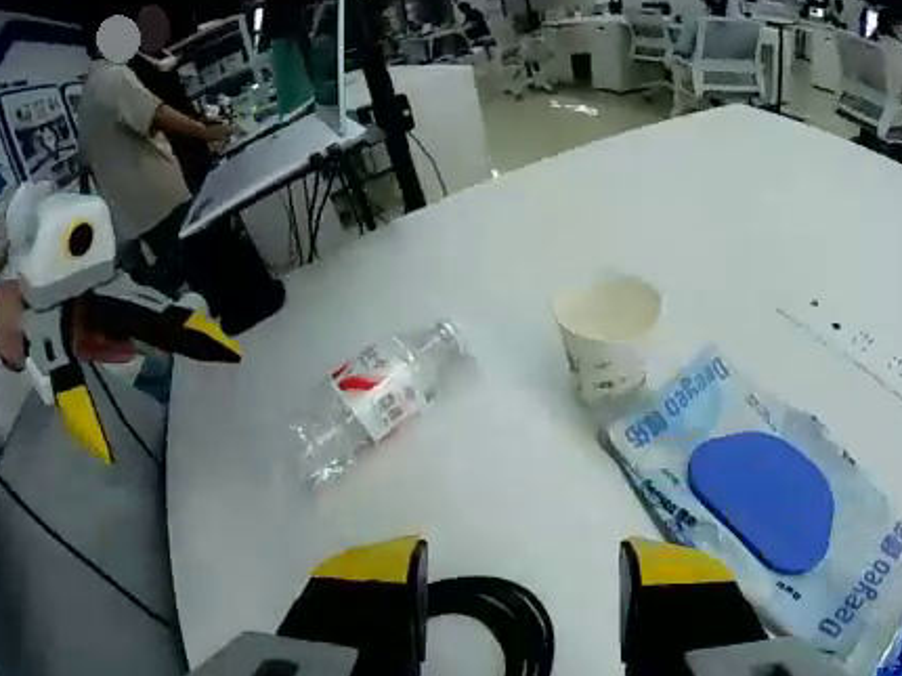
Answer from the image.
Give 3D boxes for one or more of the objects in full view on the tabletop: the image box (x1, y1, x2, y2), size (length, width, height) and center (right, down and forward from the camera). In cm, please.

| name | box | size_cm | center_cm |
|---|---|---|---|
| white paper cup | [552, 277, 663, 403] | [6.5, 5.4, 7.7] | [10.6, 1.2, 27.9] |
| clear plastic bottle | [292, 321, 468, 483] | [15.5, 4.3, 5.4] | [-5.1, 4.9, 32.0] |

